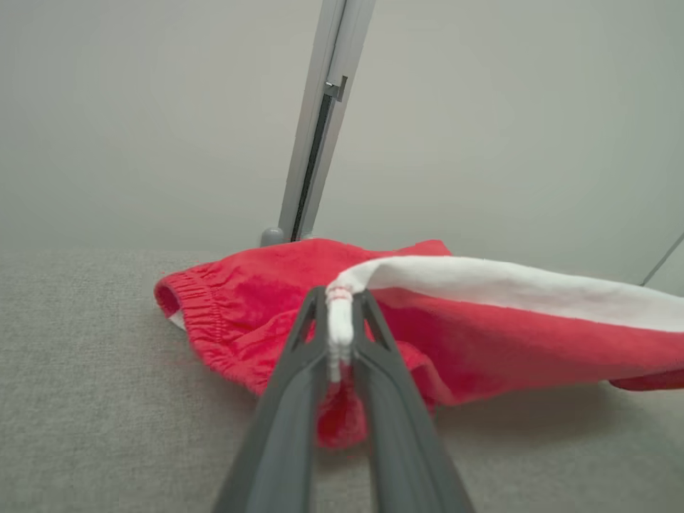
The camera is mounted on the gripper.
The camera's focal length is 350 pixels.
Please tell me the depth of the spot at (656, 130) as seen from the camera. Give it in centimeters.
75.7
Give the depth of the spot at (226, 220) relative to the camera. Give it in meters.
0.599
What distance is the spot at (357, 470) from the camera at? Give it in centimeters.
15.6
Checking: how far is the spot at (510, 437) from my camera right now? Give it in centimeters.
19.5
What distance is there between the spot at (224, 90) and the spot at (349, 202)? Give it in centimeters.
26.6
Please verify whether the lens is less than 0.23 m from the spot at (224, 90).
no
